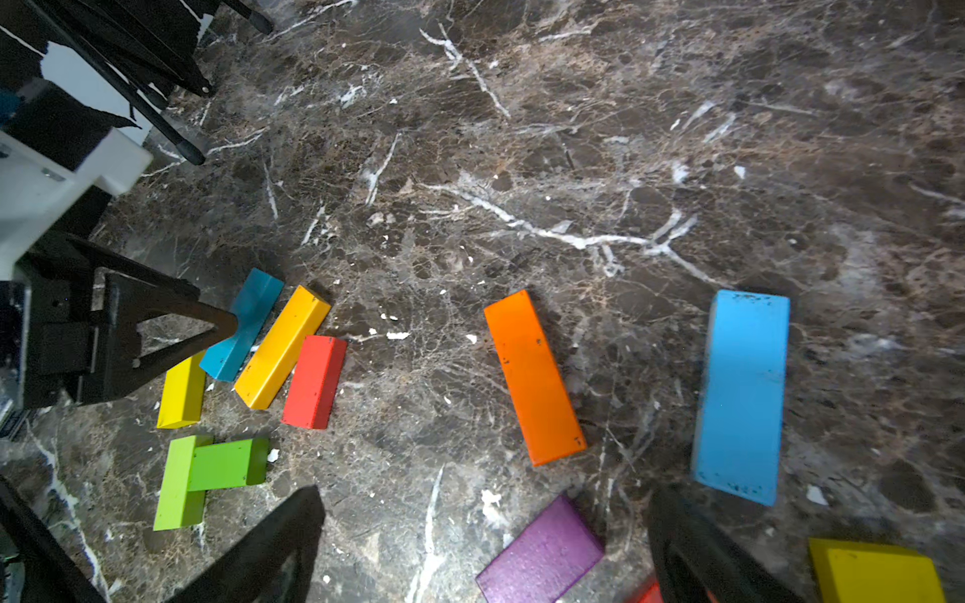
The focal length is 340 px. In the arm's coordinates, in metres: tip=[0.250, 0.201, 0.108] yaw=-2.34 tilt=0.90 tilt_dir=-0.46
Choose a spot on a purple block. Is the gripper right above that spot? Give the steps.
Purple block: pixel (544, 554)
Going straight down, the gripper lands at: (546, 481)
Error right in the picture ≈ 0.000 m
Error up in the picture ≈ -0.029 m
Picture right, in the arm's axes = (cos(yaw), sin(yaw)) = (cos(-2.34), sin(-2.34)) = (-0.696, -0.718)
Picture up, in the arm's axes = (-sin(yaw), cos(yaw)) = (0.718, -0.696)
Move = error right × picture right + error up × picture up = 0.000 × (-0.696, -0.718) + (-0.029) × (0.718, -0.696) = (-0.021, 0.020) m
Target = tip + move = (0.250, 0.201) + (-0.021, 0.020) = (0.229, 0.221) m
Distance to move = √((-0.021)² + 0.020²) = 0.029 m
Lined up (within 0.02 m)? 0.029 ≥ 0.02, so no
